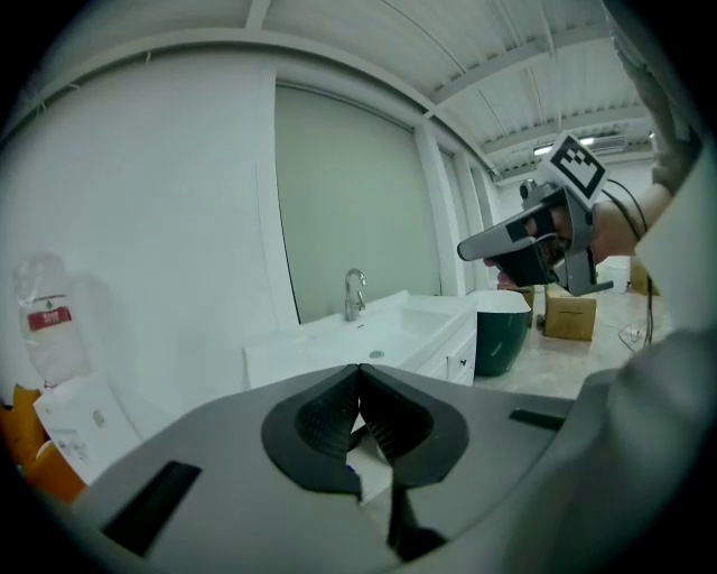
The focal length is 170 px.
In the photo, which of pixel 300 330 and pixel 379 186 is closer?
pixel 300 330

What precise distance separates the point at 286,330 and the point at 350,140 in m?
1.405

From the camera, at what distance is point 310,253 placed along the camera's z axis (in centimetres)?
94.5

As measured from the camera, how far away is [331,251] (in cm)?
101.6

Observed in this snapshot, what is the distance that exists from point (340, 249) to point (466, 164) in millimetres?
2596

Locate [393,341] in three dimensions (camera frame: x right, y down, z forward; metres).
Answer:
(0.181, 0.291, 0.843)

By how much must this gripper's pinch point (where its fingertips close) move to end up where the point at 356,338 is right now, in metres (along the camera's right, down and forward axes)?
(-0.017, 0.199, 0.679)

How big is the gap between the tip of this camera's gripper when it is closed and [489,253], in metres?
0.172

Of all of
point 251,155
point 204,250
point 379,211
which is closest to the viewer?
point 204,250

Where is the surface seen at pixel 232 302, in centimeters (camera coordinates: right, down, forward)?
(-52.5, 7.0, 60.7)

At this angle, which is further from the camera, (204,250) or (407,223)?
(407,223)

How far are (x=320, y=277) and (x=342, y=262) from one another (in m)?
0.172

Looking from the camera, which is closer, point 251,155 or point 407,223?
point 251,155

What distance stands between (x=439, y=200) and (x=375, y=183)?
2.659ft

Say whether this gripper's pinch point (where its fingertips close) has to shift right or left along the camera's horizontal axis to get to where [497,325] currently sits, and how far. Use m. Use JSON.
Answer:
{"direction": "right", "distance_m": 0.859}

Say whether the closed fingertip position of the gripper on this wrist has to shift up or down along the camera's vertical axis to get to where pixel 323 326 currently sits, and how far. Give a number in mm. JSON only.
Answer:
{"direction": "down", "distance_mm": 143}

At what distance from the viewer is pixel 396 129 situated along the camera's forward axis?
1.389 m

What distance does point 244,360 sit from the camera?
621 mm

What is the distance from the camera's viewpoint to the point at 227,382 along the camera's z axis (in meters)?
0.570

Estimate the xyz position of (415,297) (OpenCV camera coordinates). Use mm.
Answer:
(384, 84, 1118)

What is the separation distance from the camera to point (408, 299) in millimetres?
1105

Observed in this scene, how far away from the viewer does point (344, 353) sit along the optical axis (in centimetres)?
70.7

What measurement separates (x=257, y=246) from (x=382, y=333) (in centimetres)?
74.9

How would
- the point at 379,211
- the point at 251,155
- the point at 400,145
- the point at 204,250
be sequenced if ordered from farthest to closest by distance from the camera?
1. the point at 400,145
2. the point at 379,211
3. the point at 251,155
4. the point at 204,250

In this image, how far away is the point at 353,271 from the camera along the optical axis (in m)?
0.771

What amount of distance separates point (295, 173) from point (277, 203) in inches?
12.85

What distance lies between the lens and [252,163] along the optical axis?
24.61 inches
